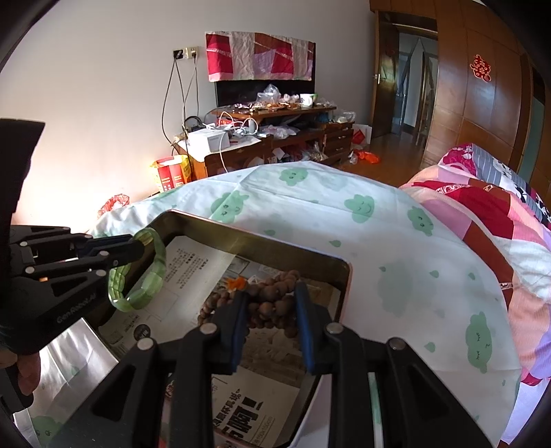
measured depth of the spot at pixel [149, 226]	19.3cm
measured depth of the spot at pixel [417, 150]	259.5cm
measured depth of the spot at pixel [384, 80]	205.6cm
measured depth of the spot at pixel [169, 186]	114.4cm
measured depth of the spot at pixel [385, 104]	240.0cm
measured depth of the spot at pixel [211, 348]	6.8cm
